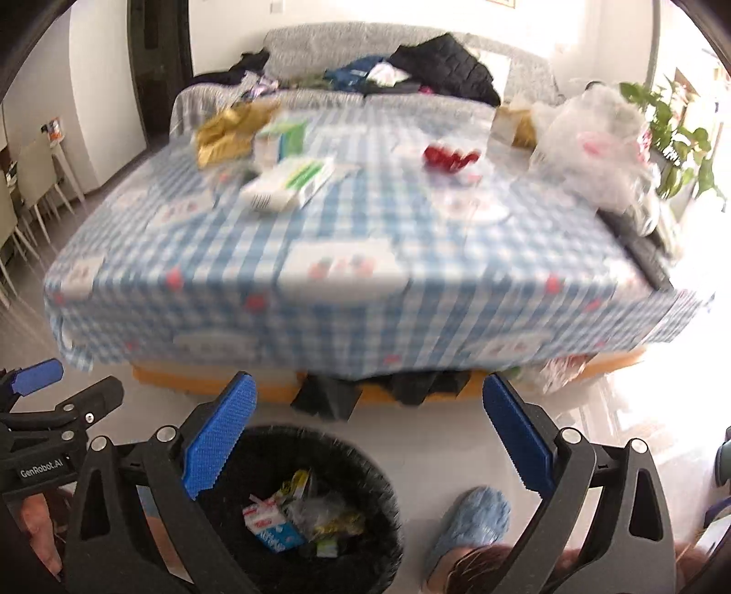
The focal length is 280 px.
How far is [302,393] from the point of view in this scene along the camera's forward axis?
1.392 feet

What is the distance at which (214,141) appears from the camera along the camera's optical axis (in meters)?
0.348

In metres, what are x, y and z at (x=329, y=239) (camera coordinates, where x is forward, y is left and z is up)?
(0.238, 0.037, 0.051)

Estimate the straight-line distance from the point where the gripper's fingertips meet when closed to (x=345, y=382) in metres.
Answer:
0.324

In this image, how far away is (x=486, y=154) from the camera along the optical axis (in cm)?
41.6

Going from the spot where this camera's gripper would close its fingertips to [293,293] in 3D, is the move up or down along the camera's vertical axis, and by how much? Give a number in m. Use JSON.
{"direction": "up", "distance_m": 0.040}

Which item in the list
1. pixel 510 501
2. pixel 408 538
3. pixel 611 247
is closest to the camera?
pixel 611 247

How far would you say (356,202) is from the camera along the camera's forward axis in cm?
27.9

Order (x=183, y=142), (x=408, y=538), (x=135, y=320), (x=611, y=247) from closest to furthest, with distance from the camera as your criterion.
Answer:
(x=135, y=320), (x=611, y=247), (x=408, y=538), (x=183, y=142)

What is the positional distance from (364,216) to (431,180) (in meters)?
0.122

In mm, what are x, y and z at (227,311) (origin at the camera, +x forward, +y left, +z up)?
(231, 131, -13)

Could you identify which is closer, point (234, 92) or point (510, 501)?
point (510, 501)

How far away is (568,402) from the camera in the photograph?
603 mm

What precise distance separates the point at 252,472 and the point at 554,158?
694 mm

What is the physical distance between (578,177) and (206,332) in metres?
0.566

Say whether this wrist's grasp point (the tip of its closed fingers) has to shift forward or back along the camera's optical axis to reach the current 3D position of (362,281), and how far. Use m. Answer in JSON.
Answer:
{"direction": "forward", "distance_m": 0.084}

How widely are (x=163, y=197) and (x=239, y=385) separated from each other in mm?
372

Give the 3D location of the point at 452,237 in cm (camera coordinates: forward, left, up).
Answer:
(24.8, -7.3, 5.5)

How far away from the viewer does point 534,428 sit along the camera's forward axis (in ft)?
0.228

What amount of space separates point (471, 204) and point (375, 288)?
0.539 feet

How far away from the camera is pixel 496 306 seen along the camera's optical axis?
0.237m

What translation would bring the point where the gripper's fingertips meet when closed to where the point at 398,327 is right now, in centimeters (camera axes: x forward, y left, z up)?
(12.6, -2.2, 0.9)

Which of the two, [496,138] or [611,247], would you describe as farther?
[496,138]

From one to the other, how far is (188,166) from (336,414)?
19.42 inches

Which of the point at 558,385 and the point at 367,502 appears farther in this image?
the point at 558,385

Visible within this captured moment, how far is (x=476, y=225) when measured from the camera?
0.263 metres

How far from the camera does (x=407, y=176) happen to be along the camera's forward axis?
1.071 ft
